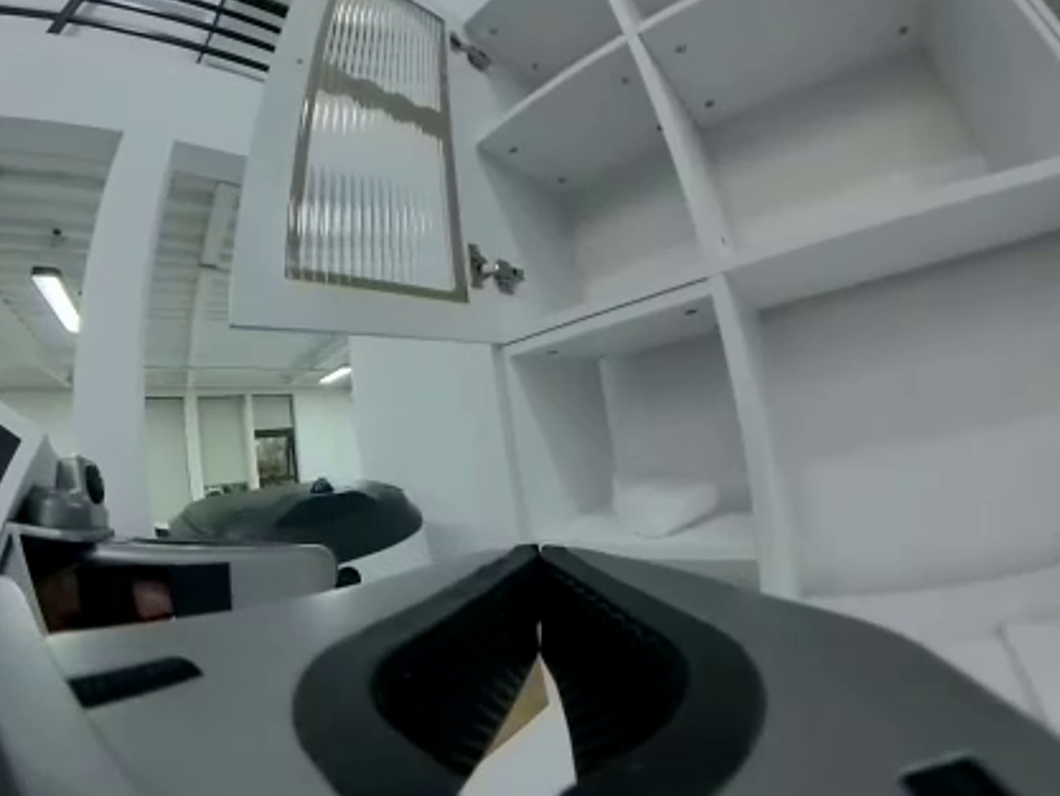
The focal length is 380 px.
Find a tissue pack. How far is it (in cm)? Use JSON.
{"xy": [664, 509], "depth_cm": 38.1}
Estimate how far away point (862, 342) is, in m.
0.421
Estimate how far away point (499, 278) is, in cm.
51.1
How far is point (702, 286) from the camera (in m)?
0.330
